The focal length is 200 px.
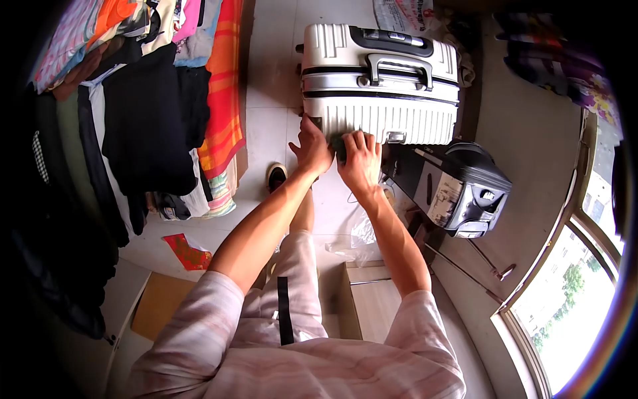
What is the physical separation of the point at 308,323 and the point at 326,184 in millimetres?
835

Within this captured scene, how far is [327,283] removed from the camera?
58.93 inches

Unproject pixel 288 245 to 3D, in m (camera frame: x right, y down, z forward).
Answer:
(-0.112, 0.200, 0.738)

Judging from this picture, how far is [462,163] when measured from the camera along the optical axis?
572mm

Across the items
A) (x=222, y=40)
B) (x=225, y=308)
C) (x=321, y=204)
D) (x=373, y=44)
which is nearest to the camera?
(x=225, y=308)

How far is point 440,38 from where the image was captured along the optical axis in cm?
82.8

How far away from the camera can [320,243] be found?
140.6 cm

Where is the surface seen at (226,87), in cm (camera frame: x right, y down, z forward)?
(-30.1, -34.2, 55.4)

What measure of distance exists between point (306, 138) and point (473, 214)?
60.3 cm

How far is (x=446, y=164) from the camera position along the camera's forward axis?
0.588 metres

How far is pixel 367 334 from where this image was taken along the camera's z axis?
907 millimetres

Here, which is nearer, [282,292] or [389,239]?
[389,239]

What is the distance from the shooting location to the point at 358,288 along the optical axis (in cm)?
125.6

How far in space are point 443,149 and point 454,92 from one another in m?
0.264

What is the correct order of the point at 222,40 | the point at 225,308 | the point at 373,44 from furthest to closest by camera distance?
the point at 222,40 → the point at 373,44 → the point at 225,308

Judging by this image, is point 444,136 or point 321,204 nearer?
point 444,136

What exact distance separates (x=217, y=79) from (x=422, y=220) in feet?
4.855

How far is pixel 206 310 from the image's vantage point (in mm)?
185

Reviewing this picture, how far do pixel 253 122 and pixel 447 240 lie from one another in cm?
158.7

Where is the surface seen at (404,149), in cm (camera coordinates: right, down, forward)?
(38.9, -19.2, 84.8)

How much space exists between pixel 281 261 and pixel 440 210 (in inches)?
22.37

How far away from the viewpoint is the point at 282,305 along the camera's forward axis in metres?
0.473

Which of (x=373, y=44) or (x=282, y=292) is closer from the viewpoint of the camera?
(x=373, y=44)
